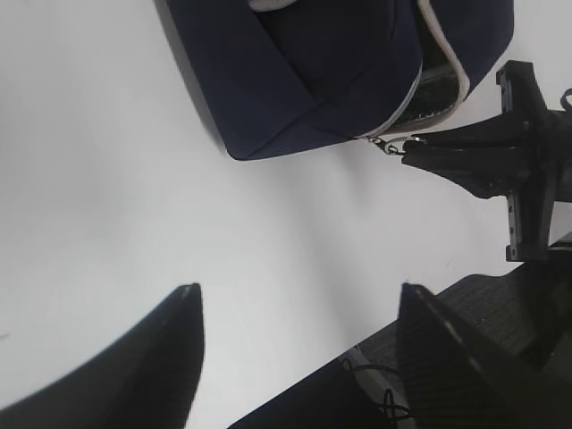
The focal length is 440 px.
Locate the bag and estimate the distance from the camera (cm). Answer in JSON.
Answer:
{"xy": [312, 72], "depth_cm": 28.6}

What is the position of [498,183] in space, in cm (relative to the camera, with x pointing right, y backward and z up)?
(14.1, -29.4, 1.1)

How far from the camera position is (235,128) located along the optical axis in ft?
1.221

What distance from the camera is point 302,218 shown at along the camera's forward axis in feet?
1.421

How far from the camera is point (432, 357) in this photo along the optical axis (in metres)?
0.094

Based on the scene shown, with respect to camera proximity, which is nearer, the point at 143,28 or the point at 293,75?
the point at 293,75

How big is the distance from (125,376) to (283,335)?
35.7 centimetres

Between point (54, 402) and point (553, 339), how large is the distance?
1.987 feet

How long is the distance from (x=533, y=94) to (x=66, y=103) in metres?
0.352

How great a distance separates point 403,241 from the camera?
47.5cm

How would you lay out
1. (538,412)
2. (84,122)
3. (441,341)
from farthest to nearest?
1. (84,122)
2. (441,341)
3. (538,412)

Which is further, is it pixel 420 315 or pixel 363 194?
pixel 363 194

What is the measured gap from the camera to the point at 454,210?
1.650ft

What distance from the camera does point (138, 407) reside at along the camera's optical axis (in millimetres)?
76

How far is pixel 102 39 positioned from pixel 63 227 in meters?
0.161

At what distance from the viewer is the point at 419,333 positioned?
0.331 ft

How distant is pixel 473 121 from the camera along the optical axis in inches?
20.53

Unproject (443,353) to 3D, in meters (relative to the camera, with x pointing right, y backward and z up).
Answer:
(0.031, -0.088, -0.031)
